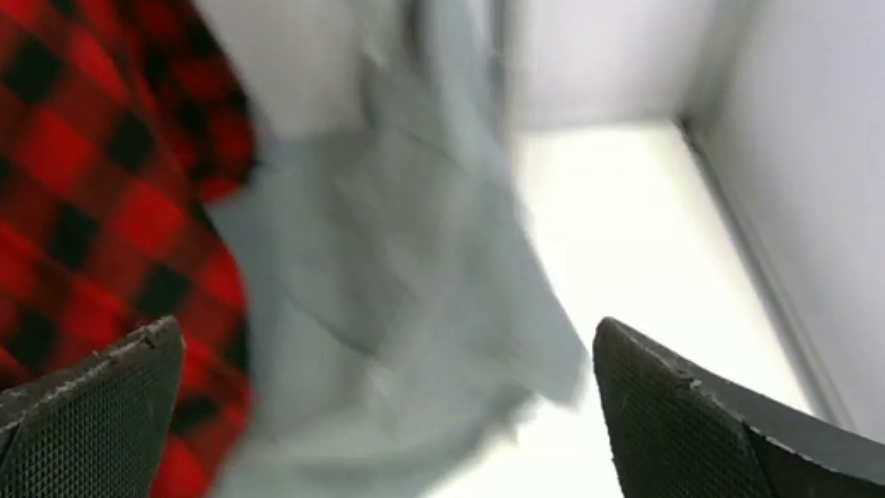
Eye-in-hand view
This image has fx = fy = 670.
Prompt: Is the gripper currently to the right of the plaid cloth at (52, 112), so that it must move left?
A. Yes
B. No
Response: A

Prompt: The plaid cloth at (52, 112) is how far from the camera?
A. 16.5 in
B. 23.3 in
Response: A

